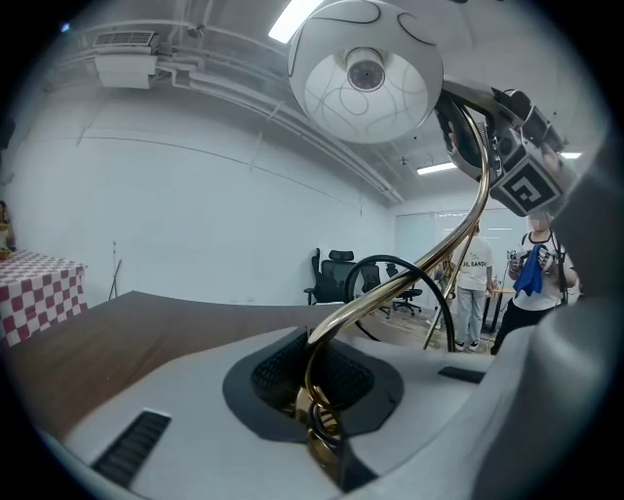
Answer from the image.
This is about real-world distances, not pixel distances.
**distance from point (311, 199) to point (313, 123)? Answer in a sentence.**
The Euclidean distance from point (311, 199) to point (313, 123) measures 107 cm.

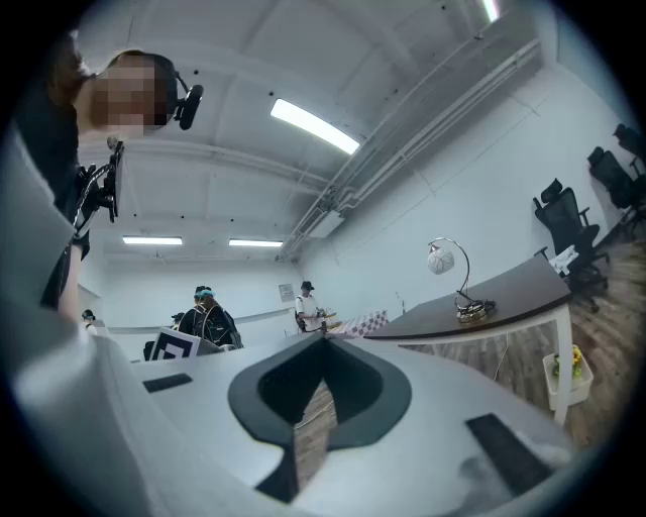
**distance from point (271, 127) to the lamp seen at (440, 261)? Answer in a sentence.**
The Euclidean distance from point (271, 127) to the lamp seen at (440, 261) measures 252 cm.

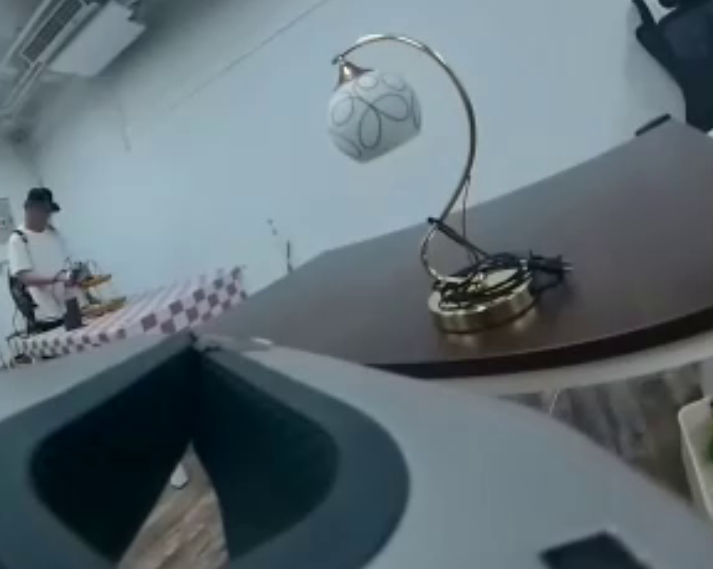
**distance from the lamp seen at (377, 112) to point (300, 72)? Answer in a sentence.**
The Euclidean distance from the lamp seen at (377, 112) to point (300, 72) measures 204 cm.

